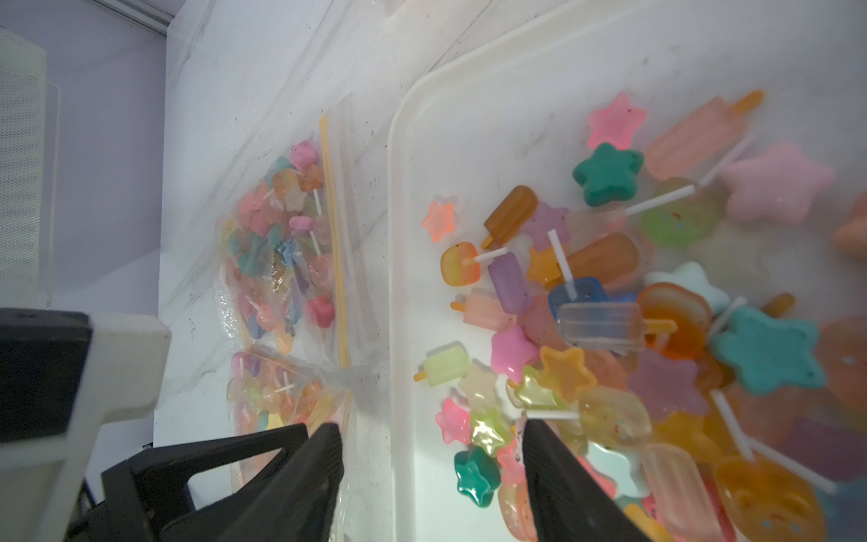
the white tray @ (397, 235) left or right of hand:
Left
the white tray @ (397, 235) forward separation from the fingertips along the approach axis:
0.115 m
